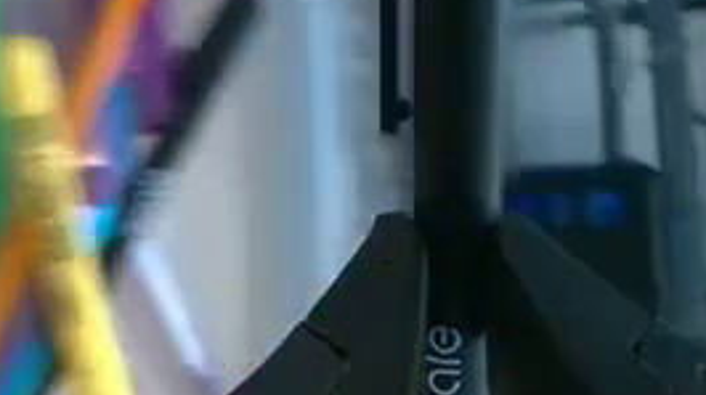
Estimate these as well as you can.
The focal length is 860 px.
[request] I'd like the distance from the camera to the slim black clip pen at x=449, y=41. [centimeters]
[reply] about 8.9 cm
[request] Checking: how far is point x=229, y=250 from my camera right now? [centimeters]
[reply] about 26.4 cm
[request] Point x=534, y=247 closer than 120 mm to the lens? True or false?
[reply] true
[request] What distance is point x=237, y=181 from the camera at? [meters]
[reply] about 0.268 m
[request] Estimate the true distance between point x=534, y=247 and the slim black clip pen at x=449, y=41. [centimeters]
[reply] about 2.5 cm
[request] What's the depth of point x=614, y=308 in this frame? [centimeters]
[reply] about 8.0 cm
